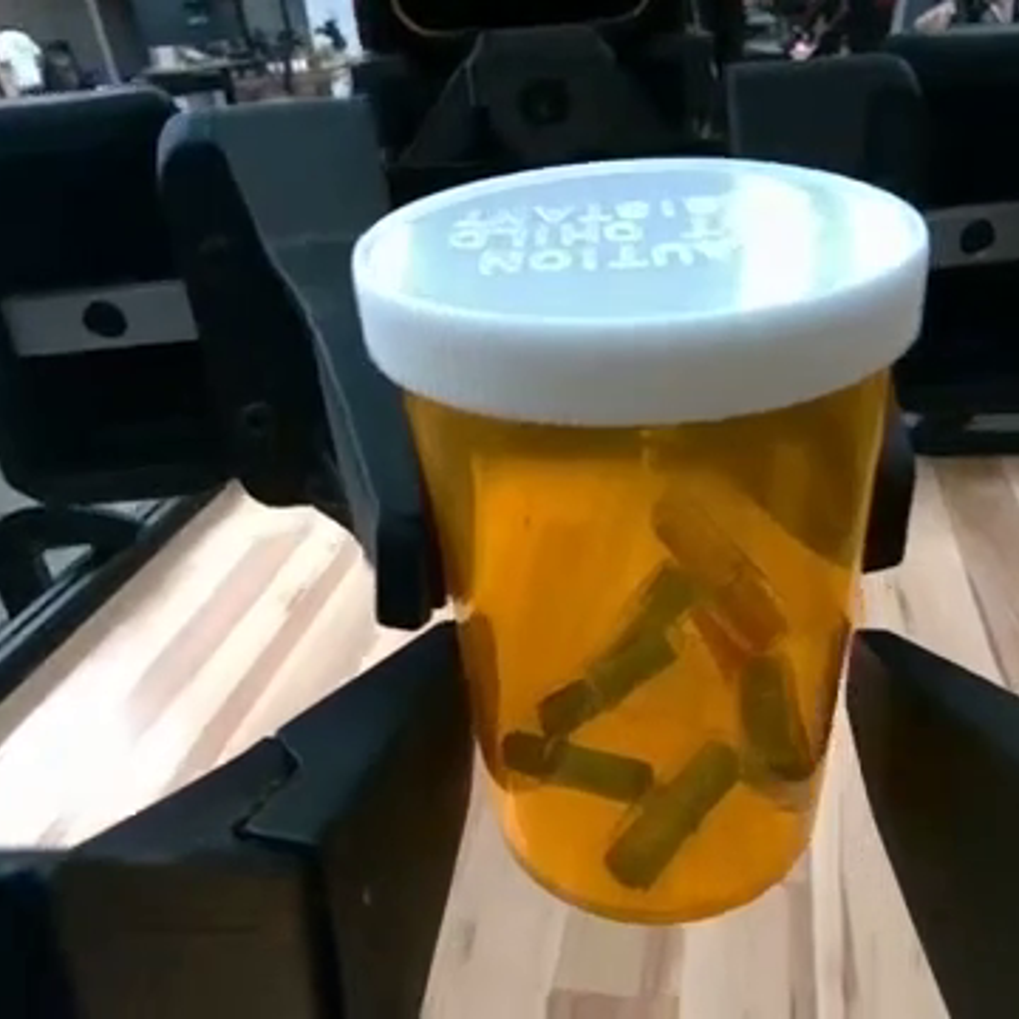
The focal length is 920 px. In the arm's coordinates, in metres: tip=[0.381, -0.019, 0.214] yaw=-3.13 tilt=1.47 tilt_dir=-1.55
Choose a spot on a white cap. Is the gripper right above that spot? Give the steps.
White cap: at (641, 292)
Where the gripper would land: (679, 678)
Offset right in the picture ≈ -0.002 m
Offset up in the picture ≈ -0.021 m (measured in the arm's xy plane; from this camera angle, the point appears above the landing spot)
Picture right, in the arm's axes = (cos(yaw), sin(yaw)) = (cos(-3.13), sin(-3.13)) = (-1.000, -0.012)
Picture up, in the arm's axes = (-sin(yaw), cos(yaw)) = (0.012, -1.000)
Move = offset right × picture right + offset up × picture up = -0.002 × (-1.000, -0.012) + (-0.021) × (0.012, -1.000) = (0.002, 0.021) m
New position = tip + move = (0.381, -0.019) + (0.002, 0.021) = (0.383, 0.002) m
Distance to move = √(0.002² + 0.021²) = 0.021 m
Lined up (within 0.02 m)? 0.021 ≥ 0.02, so no
